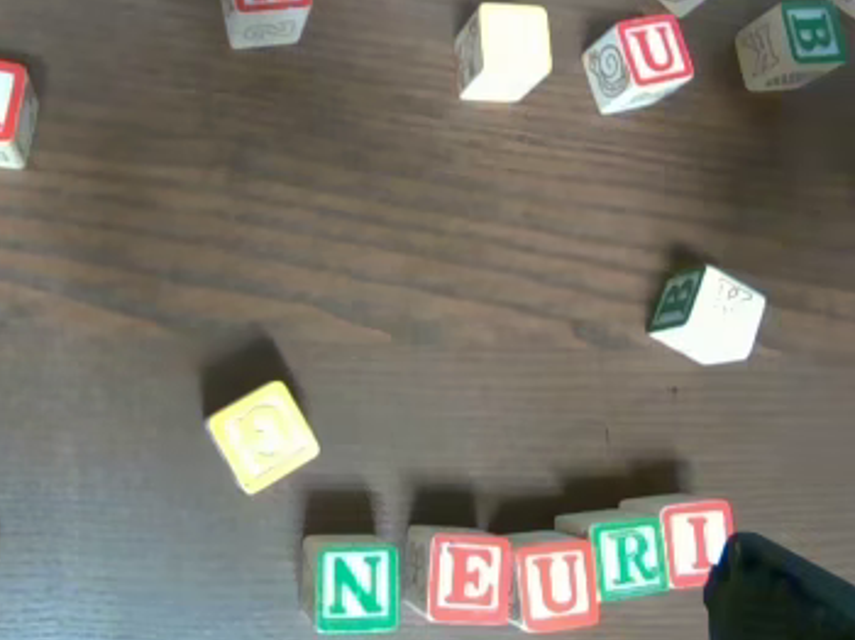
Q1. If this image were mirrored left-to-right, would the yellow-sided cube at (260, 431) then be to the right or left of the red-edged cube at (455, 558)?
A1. Right.

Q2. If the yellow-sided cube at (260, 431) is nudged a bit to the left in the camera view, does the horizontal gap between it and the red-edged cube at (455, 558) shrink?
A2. No.

